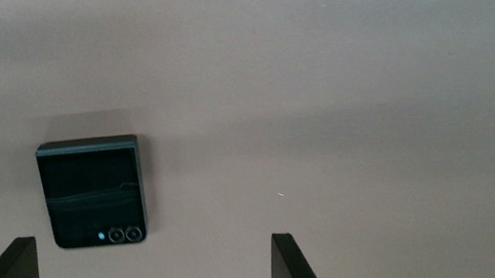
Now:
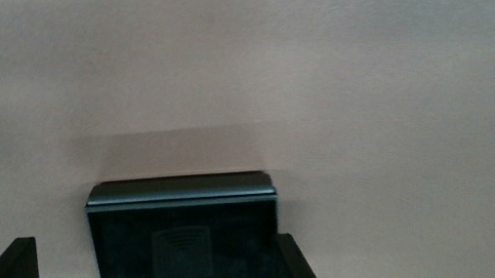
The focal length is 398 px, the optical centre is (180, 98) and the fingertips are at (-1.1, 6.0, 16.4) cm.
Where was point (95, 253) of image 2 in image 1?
[41, 181]
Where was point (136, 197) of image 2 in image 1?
[62, 148]
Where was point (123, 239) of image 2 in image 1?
[56, 173]
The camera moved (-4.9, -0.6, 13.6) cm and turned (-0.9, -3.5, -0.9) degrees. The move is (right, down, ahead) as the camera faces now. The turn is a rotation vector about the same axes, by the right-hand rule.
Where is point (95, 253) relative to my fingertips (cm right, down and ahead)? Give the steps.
Same point in image 1: (41, 181)
Lens distortion: small
Without the rotation = (41, 181) rotated by (0.9, 3.5, 0.9) degrees = (67, 171)
Parallax in y = 171 - 253 = -82 px
Pixels from centre = 171 - 98 = 73 px
Depth = (focal length · move down - pixels from centre · move ahead) / parallax = (398 · (-0.6) - 73 · 13.6) / (-82) = (-238.8 - 992.8) / (-82) = -1231.6 / (-82) = 15.0 cm
Right of the camera = (x - centre x) · depth / focal length = (95 - 180) · 15.0 / 398 = -3.2 cm
Down from the camera = (y - centre y) · depth / focal length = (253 - 98) · 15.0 / 398 = 5.8 cm
From the fingertips = (right, down, depth) - fingertips = (-3.2, 5.8, 15.0) - (-1.1, 6.0, 16.4) = (-2.1, -0.2, -1.4) cm
Between the fingers? maybe
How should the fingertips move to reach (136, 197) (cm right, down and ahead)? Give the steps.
Same point in image 1: (62, 148)
Lens distortion: small
Without the rotation = (62, 148) rotated by (0.9, 3.5, 0.9) degrees = (87, 139)
Parallax in y = 139 - 197 = -58 px
Pixels from centre = 139 - 98 = 41 px
Depth = (focal length · move down - pixels from centre · move ahead) / parallax = (398 · (-0.6) - 41 · 13.6) / (-58) = (-238.8 - 557.6) / (-58) = -796.4 / (-58) = 13.7 cm
Right of the camera = (x - centre x) · depth / focal length = (136 - 180) · 13.7 / 398 = -1.5 cm
Down from the camera = (y - centre y) · depth / focal length = (197 - 98) · 13.7 / 398 = 3.4 cm
From the fingertips = (right, down, depth) - fingertips = (-1.5, 3.4, 13.7) - (-1.1, 6.0, 16.4) = (-0.4, -2.6, -2.7) cm
Between the fingers? no
